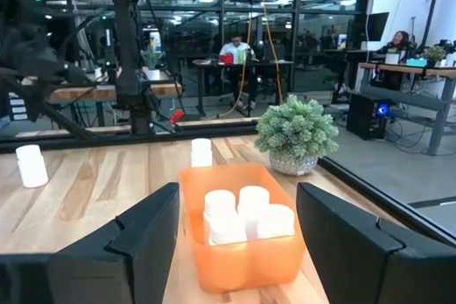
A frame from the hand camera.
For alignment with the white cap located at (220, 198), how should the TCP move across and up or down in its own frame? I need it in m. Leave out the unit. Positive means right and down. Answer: [-0.01, 0.12]
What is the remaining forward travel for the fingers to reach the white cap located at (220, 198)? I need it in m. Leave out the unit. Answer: 0.20
